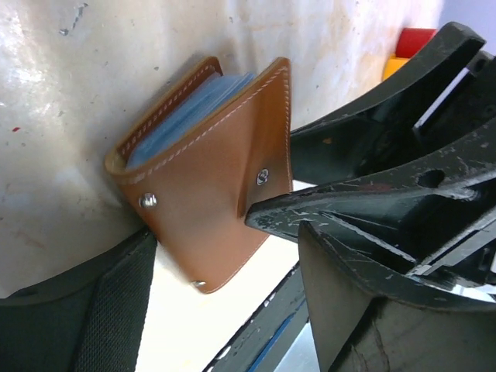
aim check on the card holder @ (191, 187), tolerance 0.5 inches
No
